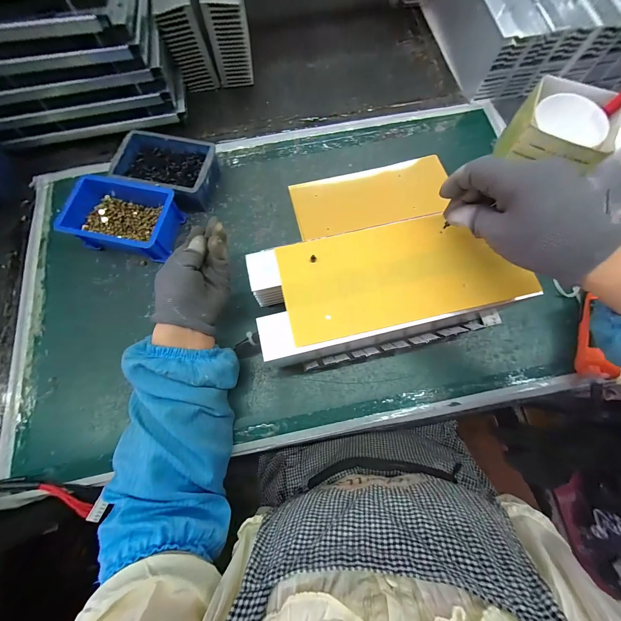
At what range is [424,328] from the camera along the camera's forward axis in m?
0.36

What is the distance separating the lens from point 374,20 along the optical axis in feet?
1.89

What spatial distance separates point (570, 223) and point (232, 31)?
0.58m

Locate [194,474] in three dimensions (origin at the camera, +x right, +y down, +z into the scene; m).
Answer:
(-0.119, 0.167, 0.276)

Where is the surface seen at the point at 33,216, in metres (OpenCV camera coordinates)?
(-0.464, -0.157, 0.452)

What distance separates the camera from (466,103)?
19.94 inches

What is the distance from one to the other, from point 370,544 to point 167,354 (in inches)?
9.71

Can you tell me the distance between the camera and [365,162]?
47.3 cm

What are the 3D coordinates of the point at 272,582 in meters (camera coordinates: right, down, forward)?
(-0.028, 0.200, 0.198)

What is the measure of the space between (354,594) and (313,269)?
0.27 m

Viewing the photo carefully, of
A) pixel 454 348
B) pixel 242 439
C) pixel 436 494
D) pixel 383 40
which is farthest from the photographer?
pixel 383 40

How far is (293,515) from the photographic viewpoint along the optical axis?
263mm

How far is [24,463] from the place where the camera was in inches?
13.51

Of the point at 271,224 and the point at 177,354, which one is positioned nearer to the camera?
the point at 177,354

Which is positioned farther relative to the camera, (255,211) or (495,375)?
(255,211)

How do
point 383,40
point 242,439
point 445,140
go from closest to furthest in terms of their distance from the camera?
point 242,439
point 445,140
point 383,40

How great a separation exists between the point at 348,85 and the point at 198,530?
0.72 metres

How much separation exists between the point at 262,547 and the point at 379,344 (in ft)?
0.79

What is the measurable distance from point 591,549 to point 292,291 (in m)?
0.97

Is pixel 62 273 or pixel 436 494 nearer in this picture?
pixel 436 494

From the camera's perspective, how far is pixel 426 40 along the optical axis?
56.3 cm

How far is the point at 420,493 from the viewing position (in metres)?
0.27

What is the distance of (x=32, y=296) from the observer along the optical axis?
41.1cm
